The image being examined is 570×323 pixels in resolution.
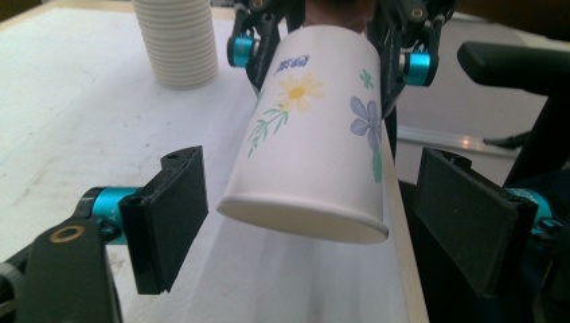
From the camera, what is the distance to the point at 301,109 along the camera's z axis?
3.59 inches

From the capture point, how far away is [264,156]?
8.6 centimetres

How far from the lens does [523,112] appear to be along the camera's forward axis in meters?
1.331

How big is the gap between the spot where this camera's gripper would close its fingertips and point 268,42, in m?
0.074

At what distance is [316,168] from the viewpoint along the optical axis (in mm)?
79

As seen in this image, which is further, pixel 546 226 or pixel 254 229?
pixel 254 229

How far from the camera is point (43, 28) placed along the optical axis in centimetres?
42.1

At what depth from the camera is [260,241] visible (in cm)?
18.6

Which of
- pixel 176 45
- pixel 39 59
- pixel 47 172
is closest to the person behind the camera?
pixel 47 172

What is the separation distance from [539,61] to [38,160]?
489 mm

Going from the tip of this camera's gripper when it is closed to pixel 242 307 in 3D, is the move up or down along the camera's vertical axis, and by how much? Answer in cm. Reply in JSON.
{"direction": "down", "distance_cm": 7.3}

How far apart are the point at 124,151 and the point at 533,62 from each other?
41.7 cm

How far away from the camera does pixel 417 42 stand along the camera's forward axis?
0.454 feet

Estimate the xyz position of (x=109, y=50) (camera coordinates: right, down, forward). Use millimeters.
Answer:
(-228, -143, 378)

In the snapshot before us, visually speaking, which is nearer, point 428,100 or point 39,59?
point 39,59

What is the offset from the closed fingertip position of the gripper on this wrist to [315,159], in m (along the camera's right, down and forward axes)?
(-0.002, -0.007, -0.032)

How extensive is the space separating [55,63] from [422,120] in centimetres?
128.9

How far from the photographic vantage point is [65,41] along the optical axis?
0.393 m

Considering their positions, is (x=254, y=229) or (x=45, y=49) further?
(x=45, y=49)

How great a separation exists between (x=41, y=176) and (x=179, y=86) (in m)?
0.148

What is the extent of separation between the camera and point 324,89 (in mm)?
95

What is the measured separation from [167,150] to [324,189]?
7.90 inches

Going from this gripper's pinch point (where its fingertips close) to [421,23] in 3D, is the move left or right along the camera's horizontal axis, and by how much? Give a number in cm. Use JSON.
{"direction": "right", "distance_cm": 5.1}

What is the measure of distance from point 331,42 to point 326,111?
0.113 feet

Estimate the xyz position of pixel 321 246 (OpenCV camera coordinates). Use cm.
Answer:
(2.4, 5.5, 18.6)

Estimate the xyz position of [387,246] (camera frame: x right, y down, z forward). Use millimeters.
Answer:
(67, 56, 188)

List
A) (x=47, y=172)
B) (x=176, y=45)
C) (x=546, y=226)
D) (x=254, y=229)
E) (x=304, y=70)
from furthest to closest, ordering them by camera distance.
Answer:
(x=176, y=45) > (x=47, y=172) > (x=254, y=229) > (x=304, y=70) > (x=546, y=226)
